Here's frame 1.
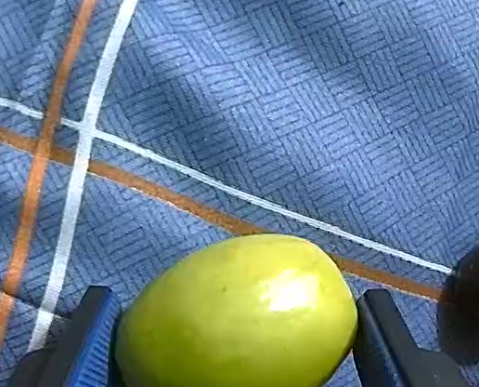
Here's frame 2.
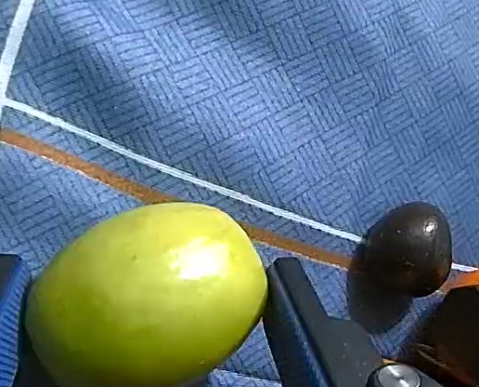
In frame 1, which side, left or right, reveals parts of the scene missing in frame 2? left
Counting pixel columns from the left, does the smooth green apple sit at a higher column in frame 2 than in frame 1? no
